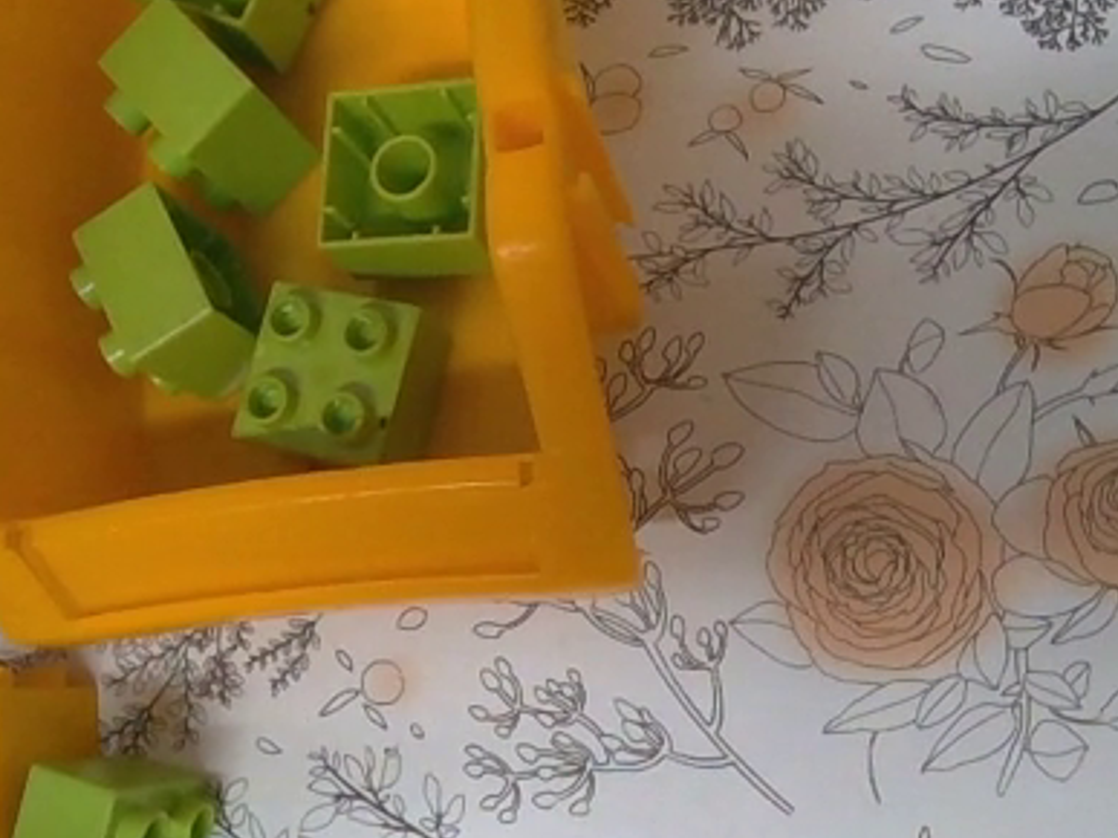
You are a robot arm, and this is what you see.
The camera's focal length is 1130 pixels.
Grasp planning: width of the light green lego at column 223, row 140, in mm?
24
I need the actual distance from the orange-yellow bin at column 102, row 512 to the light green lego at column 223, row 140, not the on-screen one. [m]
0.08
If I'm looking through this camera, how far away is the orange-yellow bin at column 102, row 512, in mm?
192
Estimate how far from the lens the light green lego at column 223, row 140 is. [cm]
22
